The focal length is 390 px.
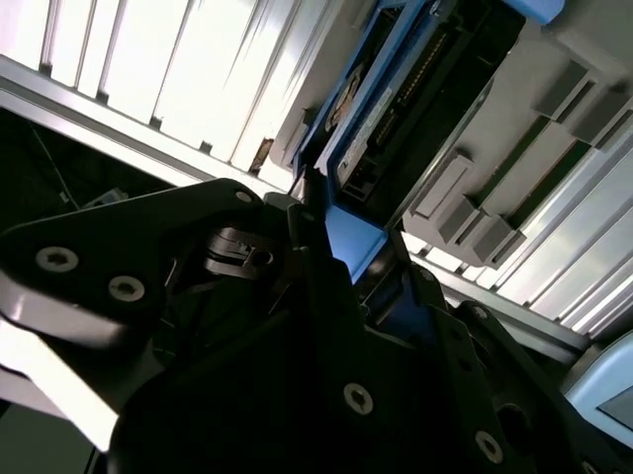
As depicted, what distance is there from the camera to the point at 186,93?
10.91 inches

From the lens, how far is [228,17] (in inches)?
9.98

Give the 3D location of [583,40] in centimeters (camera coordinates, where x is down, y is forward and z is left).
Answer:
(-6.5, 12.9, -8.9)

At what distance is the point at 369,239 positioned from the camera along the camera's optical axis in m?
0.128

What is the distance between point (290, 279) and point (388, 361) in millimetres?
29

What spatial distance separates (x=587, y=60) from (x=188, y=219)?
14.3 centimetres

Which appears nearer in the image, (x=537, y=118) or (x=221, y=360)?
(x=221, y=360)

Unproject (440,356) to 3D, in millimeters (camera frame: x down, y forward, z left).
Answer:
(26, 83, -27)

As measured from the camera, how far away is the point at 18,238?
65 mm

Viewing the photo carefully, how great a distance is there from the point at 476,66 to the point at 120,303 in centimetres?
11.2

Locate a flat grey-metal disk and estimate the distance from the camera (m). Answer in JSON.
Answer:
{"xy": [391, 104], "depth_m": 0.124}

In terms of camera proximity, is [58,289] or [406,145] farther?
[406,145]

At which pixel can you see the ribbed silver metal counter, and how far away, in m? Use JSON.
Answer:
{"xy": [179, 69], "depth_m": 0.270}

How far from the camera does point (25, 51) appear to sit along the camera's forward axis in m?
0.265

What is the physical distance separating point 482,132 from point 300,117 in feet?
0.430

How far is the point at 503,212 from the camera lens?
0.307 m

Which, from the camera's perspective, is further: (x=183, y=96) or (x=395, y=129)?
(x=183, y=96)

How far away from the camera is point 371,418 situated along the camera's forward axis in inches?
2.44

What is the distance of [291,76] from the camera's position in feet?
0.888
